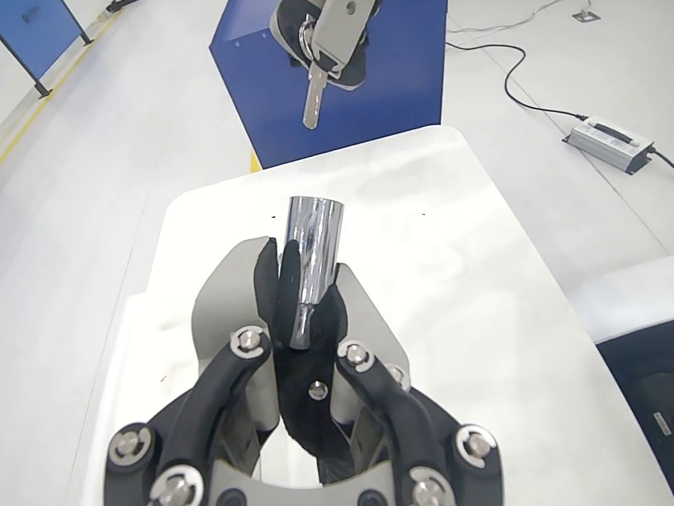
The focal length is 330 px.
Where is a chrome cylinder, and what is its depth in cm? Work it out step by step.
Position in the image: (315, 220)
Edges: (299, 348), (317, 198)
Size in the image = sqrt((317 - 299)^2 + (348 - 198)^2) = 151 px
True size ≈ 5.1 cm
Distance = focal length * true size / size in the image = 330 * 5.1 / 151 = 11.1 cm
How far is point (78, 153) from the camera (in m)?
2.37
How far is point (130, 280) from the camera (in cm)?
146.5
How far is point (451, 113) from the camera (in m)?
1.62
